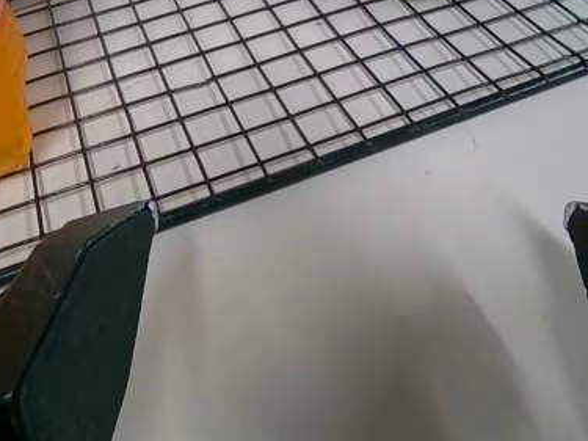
Is the spot at pixel (380, 291) in excess of 3.8 inches from the lens?
Yes.

Is the spot at pixel (406, 364) in excess of 2 inches from the lens?
Yes.

Is the spot at pixel (336, 430) in excess of 3.7 inches from the lens?
Yes.

